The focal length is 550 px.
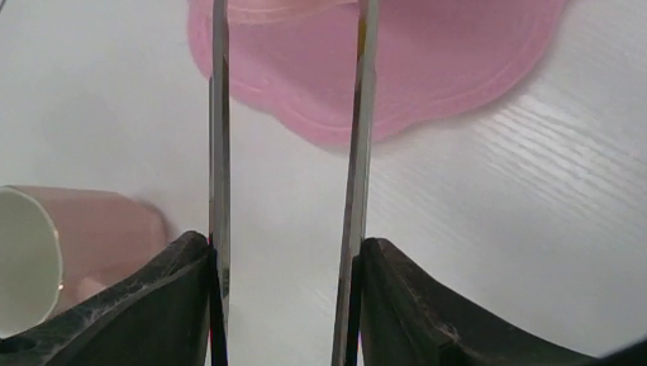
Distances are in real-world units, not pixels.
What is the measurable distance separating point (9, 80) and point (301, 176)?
27.9 cm

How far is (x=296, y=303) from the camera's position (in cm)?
34.7

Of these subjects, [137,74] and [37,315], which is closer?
[37,315]

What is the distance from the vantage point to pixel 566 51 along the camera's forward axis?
29.8 centimetres

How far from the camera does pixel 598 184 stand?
29.2 cm

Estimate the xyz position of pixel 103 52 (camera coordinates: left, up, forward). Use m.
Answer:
(0.168, 0.099, 0.407)

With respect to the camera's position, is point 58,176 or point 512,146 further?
point 58,176

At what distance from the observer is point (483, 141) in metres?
0.31

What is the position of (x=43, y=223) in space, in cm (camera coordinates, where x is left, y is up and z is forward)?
(16.5, -2.4, 31.2)

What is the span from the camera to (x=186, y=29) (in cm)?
38.1

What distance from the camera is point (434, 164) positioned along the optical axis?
1.053 feet

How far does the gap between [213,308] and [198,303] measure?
0.02 meters

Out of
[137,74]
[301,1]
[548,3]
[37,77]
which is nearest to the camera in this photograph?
[301,1]

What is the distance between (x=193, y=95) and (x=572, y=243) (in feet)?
0.84

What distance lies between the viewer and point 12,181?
0.44 metres

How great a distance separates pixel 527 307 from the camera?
0.991ft

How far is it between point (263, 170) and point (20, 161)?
0.22 meters

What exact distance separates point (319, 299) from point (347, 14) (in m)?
0.18

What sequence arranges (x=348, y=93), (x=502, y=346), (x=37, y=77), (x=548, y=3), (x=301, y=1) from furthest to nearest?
(x=37, y=77), (x=348, y=93), (x=548, y=3), (x=301, y=1), (x=502, y=346)

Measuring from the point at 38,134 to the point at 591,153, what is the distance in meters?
0.40

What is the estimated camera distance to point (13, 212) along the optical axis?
0.30 m

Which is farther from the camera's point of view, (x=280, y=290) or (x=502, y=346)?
(x=280, y=290)

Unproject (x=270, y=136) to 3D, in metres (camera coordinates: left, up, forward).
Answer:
(0.035, 0.031, 0.357)
